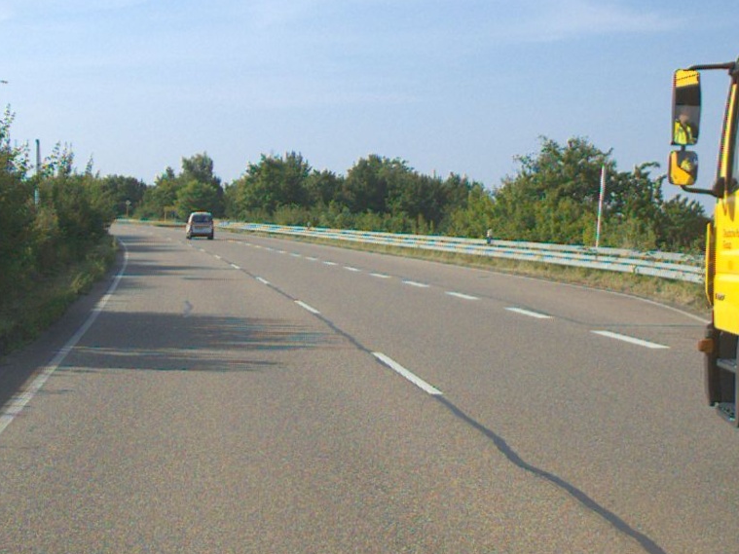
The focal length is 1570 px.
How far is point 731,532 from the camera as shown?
7.96 metres

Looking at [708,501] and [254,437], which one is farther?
[254,437]

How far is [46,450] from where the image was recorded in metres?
10.4

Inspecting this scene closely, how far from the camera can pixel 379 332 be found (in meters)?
21.3

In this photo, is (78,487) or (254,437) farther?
(254,437)

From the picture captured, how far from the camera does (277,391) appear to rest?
14048 millimetres

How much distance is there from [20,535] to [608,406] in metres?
6.74

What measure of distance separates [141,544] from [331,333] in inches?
538

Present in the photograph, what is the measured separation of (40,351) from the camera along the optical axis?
17.8 metres

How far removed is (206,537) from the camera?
754 cm

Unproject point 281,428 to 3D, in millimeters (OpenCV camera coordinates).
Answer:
(-646, 1058, 11515)

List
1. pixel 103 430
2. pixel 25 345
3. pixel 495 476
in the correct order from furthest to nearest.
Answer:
pixel 25 345 > pixel 103 430 > pixel 495 476

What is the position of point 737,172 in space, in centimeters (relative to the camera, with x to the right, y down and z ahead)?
(199, -55, 873)

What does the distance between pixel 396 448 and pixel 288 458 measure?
0.92m

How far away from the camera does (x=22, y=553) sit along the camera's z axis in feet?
23.2

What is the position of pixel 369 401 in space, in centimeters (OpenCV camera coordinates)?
(0, 99, 1327)

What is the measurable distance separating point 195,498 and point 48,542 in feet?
4.48

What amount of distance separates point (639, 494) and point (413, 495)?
127cm

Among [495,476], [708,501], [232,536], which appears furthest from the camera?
[495,476]

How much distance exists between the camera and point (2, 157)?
21.0 meters

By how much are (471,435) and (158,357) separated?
6494mm

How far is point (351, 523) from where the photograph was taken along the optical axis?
7948mm

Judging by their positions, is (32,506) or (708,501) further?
(708,501)
